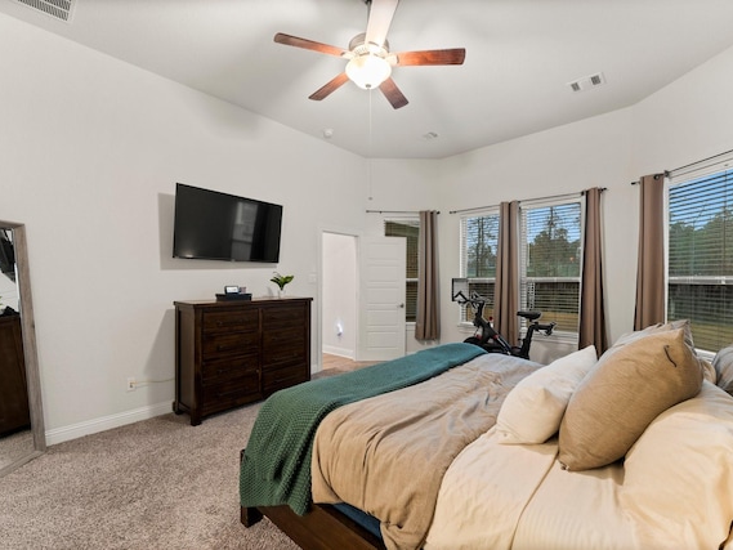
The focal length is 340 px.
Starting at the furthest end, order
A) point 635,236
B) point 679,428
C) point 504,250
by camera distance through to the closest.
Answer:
point 504,250 → point 635,236 → point 679,428

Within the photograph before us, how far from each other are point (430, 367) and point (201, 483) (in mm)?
1577

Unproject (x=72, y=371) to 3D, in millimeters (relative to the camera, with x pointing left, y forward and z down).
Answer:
(2276, 2618, 747)

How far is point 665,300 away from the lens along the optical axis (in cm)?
322

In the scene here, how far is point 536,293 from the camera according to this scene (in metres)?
4.36

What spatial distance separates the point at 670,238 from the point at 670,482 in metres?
3.31

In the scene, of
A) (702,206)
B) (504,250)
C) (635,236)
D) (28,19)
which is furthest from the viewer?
(504,250)

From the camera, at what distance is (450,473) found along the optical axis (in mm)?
1118

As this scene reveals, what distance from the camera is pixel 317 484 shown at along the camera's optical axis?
1354mm

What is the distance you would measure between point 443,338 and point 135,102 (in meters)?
4.52

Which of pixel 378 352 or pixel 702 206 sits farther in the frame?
pixel 378 352

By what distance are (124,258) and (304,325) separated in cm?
175

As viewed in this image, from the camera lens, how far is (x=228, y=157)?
11.7ft

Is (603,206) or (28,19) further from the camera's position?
(603,206)

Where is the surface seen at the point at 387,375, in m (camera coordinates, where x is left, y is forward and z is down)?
(-0.12, 2.05, 0.60)

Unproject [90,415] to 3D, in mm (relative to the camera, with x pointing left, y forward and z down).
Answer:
(2197, 2693, 1117)

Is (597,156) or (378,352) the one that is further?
(378,352)

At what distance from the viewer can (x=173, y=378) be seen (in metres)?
3.16

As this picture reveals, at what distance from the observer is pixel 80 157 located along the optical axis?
104 inches

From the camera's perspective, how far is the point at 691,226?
10.1 ft

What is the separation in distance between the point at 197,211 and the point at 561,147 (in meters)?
4.12

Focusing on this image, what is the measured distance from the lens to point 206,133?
3.39m

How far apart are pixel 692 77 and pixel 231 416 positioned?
4999mm
